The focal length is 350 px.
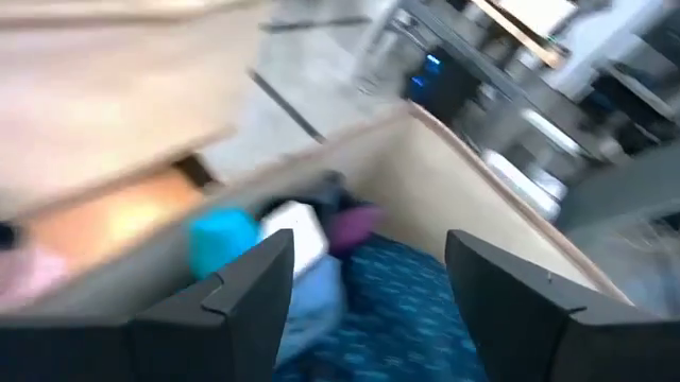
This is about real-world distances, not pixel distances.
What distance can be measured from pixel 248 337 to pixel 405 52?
3.25 m

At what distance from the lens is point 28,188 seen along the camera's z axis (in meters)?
0.29

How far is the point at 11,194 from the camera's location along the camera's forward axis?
0.28 m

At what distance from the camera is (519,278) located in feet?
0.23

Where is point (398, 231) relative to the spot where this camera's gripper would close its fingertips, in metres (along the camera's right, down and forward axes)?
(0.054, 0.026, 0.272)

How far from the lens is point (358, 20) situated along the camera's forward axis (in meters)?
3.19

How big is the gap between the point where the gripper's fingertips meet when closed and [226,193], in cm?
9.9

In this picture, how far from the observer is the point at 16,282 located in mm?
285

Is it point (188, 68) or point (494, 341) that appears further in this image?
point (188, 68)

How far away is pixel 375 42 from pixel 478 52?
0.82 meters

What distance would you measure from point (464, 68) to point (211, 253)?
247.2 centimetres

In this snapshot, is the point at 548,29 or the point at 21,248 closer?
the point at 21,248

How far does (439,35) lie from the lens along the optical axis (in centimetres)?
246.0

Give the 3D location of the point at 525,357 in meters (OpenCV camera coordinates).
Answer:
(0.038, 0.034, 0.069)

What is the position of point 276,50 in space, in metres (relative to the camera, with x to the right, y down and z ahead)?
(-0.417, -0.927, 2.254)

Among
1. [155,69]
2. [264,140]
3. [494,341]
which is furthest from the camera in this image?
[264,140]

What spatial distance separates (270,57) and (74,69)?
2095 mm

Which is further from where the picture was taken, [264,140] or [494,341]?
[264,140]

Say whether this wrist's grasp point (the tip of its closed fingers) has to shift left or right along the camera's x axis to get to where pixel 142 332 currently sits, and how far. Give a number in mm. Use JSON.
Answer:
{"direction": "left", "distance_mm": 32}

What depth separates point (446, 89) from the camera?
242.1cm

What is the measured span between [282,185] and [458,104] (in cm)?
248.2

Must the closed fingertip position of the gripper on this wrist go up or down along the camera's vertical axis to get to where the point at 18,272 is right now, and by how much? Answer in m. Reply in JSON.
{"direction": "down", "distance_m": 0.050}

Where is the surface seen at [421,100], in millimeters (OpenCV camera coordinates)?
(596, -672, 2534)

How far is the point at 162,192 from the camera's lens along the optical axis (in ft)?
1.29

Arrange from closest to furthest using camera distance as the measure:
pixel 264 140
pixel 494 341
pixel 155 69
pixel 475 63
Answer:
pixel 494 341, pixel 155 69, pixel 264 140, pixel 475 63

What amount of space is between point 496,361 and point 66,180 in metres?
0.38

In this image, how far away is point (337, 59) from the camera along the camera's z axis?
2.55m
